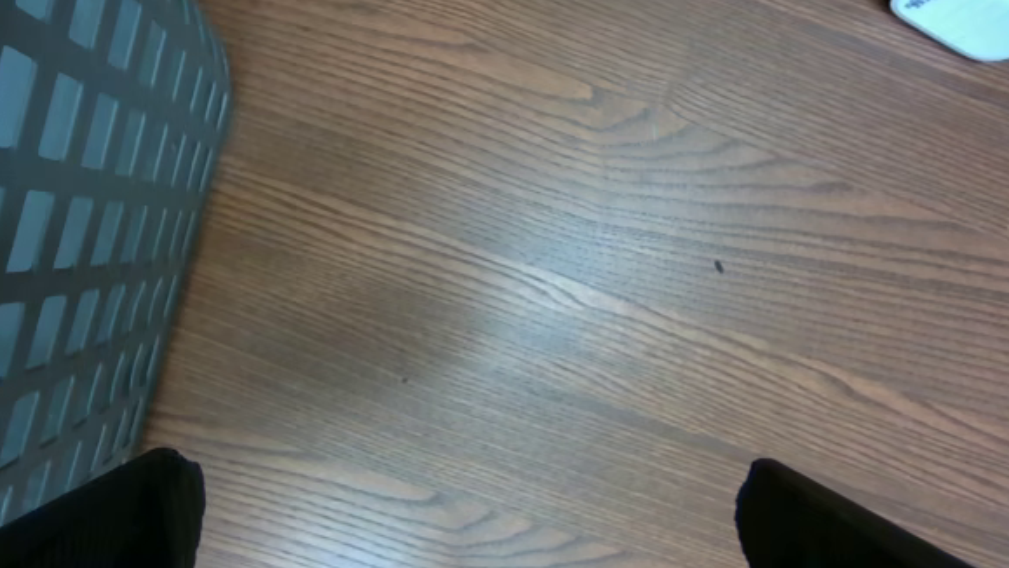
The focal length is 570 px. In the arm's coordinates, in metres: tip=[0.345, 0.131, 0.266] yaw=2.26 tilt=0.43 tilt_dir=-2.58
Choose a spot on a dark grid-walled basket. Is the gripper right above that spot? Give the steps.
Dark grid-walled basket: pixel (70, 89)
Spot straight below the gripper: (439, 322)
Gap right in the image ≈ -0.123 m
Gap up in the image ≈ 0.092 m
Image right, in the arm's axes = (cos(yaw), sin(yaw)) = (cos(2.26), sin(2.26)) = (-0.636, 0.772)
Image up, in the arm's axes = (-sin(yaw), cos(yaw)) = (-0.772, -0.636)
Move = gap right × image right + gap up × image up = -0.123 × (-0.636, 0.772) + 0.092 × (-0.772, -0.636) = (0.007, -0.153) m
Goal = tip + move = (0.345, 0.131) + (0.007, -0.153) = (0.352, -0.022) m
Distance to move = √(0.007² + (-0.153)²) = 0.153 m
Lined up (within 0.02 m)? 0.153 ≥ 0.02, so no
